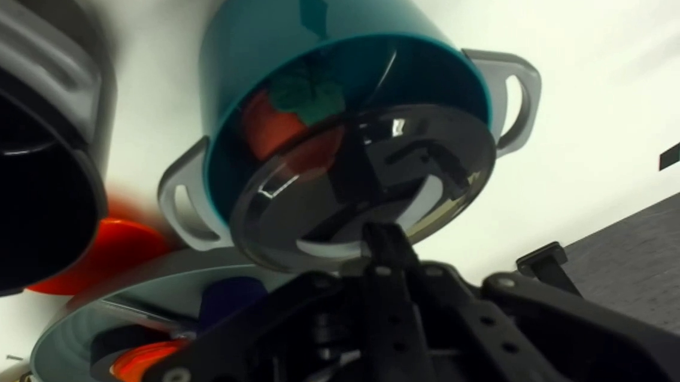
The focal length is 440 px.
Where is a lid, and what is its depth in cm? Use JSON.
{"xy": [391, 164], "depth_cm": 15.8}
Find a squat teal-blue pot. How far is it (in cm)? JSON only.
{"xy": [351, 23], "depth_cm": 14.1}
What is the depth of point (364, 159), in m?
0.153
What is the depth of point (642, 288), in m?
0.776
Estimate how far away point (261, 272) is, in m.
0.332
